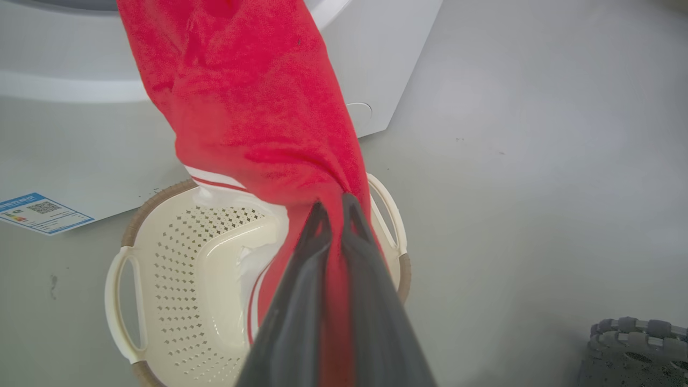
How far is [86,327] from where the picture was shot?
14.82 inches

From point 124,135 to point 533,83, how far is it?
89.7cm

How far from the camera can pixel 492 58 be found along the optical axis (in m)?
0.734

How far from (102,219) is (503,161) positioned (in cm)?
75.8

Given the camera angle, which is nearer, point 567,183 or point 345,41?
point 345,41

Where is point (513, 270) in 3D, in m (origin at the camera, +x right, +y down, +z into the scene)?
(0.305, 0.148, 0.464)

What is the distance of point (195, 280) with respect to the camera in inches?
15.80

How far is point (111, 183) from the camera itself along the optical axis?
35.3cm

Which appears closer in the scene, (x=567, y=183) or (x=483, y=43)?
(x=567, y=183)

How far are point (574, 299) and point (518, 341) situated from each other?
0.138 meters

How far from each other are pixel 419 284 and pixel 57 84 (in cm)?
51.7

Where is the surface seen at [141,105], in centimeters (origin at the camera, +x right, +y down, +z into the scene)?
(-21.0, -8.6, 27.2)

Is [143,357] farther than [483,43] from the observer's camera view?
No

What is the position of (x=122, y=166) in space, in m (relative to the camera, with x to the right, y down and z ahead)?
(-0.284, -0.027, 0.335)

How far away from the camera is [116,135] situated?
11.44 inches

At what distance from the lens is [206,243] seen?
16.73 inches

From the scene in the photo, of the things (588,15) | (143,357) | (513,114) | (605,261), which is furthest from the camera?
(588,15)

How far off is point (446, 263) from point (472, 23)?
76.3cm

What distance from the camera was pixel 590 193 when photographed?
543 mm

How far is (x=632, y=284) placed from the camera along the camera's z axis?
18.20 inches

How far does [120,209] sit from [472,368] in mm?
603

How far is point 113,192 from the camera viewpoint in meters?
0.370

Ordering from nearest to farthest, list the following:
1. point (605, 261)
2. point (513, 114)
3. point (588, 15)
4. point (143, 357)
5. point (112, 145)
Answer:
point (143, 357) < point (112, 145) < point (605, 261) < point (513, 114) < point (588, 15)
